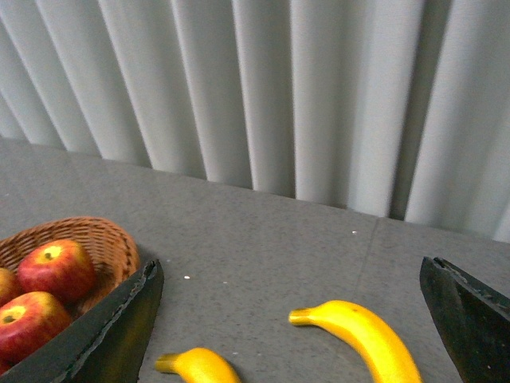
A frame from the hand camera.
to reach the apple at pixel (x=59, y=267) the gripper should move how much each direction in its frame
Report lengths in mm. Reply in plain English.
To get to the apple at pixel (x=59, y=267): 227 mm left, 174 mm down and 185 mm forward.
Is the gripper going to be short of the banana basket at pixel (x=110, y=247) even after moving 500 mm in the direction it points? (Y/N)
N.
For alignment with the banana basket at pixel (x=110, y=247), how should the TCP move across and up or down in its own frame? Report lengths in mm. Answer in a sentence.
The in-plane displacement from the gripper axis to the banana basket at pixel (x=110, y=247) amounts to 200 mm left and 197 mm down.
